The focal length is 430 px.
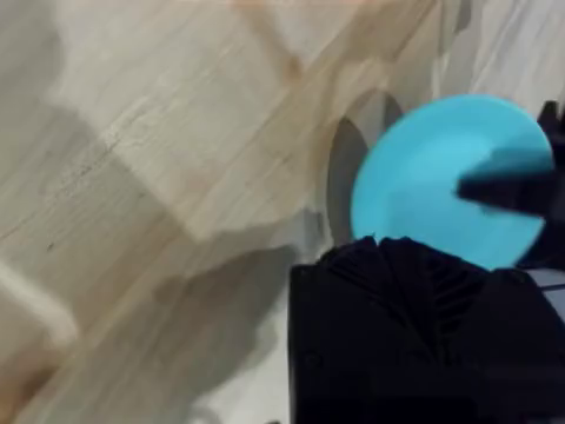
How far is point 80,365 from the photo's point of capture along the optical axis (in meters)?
0.151

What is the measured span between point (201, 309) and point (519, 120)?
0.599 ft

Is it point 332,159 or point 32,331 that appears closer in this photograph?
point 32,331

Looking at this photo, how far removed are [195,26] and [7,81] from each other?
0.224ft

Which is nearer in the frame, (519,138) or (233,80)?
(233,80)

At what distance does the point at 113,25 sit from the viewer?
0.450 ft

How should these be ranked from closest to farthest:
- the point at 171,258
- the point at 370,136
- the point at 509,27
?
the point at 171,258
the point at 370,136
the point at 509,27

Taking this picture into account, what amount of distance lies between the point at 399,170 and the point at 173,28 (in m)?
0.134

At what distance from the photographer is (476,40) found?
350 mm

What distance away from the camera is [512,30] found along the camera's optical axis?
41.0cm

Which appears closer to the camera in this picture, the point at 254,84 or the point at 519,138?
the point at 254,84

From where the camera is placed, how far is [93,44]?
5.28 inches

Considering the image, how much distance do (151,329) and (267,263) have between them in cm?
6.4

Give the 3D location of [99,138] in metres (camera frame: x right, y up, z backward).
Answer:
(-0.060, 0.024, -0.141)

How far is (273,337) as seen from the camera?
222 mm

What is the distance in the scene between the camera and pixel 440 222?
24.2 cm

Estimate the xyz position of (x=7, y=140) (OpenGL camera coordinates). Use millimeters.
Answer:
(-79, 20, -122)

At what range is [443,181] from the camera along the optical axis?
23.5 centimetres

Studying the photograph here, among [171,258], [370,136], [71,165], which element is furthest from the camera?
[370,136]

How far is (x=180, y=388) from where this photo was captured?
185mm

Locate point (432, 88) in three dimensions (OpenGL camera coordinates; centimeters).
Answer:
(10.7, 8.8, -30.7)

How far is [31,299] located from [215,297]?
0.246 feet

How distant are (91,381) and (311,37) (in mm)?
175
